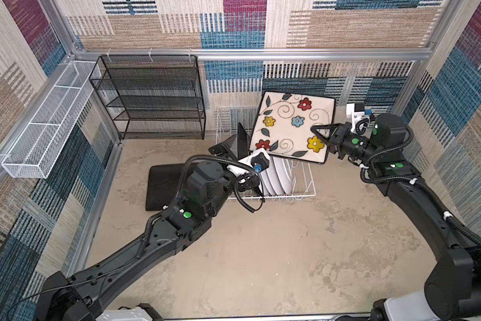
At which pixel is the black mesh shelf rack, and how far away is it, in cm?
(150, 97), 111.7 cm
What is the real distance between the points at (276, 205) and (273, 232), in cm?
10.2
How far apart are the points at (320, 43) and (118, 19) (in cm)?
65.8
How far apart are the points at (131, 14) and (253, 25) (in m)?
0.38
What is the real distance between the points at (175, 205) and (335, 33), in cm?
76.6
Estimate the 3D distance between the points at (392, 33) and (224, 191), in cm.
79.2
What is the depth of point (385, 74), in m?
1.06
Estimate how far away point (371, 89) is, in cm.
111.2
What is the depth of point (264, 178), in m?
0.90
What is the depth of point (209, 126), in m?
1.23
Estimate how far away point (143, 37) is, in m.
0.93
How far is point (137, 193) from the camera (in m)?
1.04
